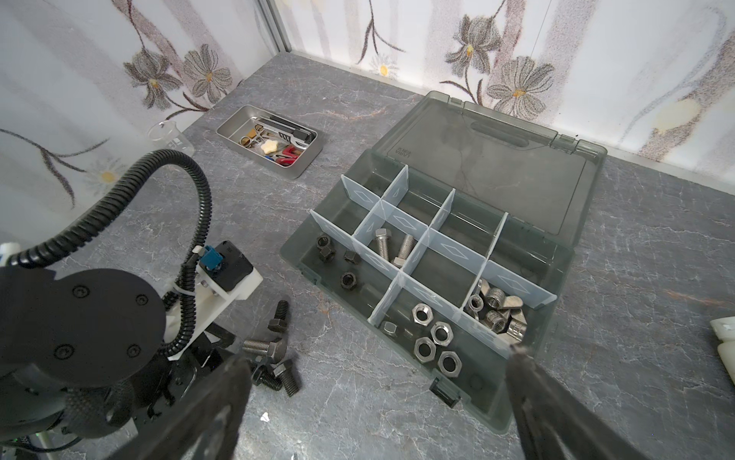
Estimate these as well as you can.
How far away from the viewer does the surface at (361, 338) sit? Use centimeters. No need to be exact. 32 cm.
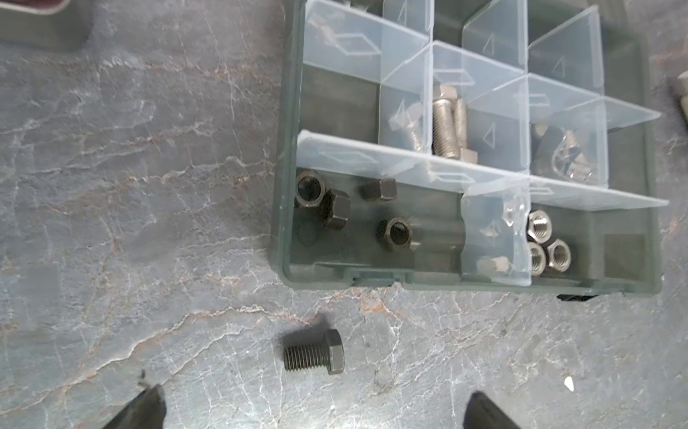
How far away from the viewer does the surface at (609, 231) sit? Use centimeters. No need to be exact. 30 cm.
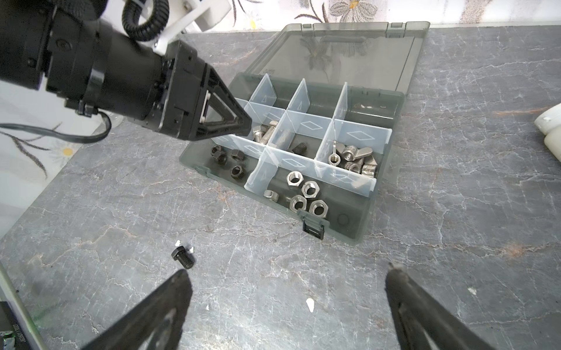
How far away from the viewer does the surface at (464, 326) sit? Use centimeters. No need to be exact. 6 cm.
